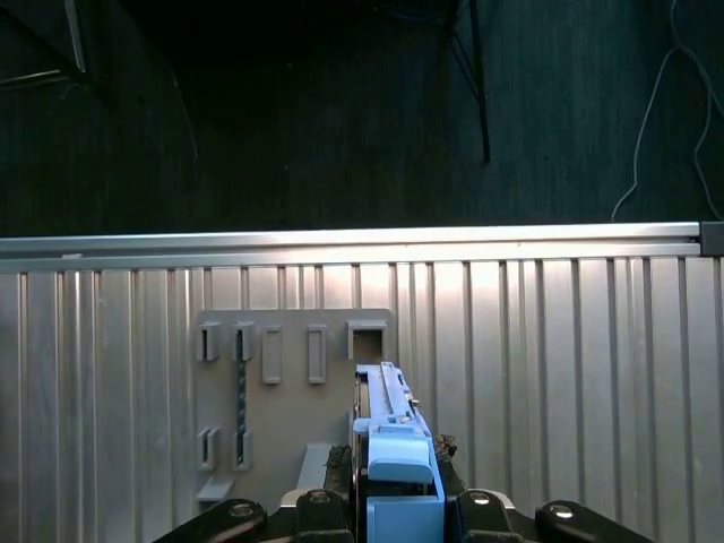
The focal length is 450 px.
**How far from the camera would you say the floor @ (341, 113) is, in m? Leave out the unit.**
1.28

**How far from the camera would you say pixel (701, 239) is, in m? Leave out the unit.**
0.48

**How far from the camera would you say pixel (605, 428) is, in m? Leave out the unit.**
0.48

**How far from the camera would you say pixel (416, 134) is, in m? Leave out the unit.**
1.28

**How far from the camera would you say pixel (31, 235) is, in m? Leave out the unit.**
1.28

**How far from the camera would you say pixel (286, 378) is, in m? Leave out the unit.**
0.47

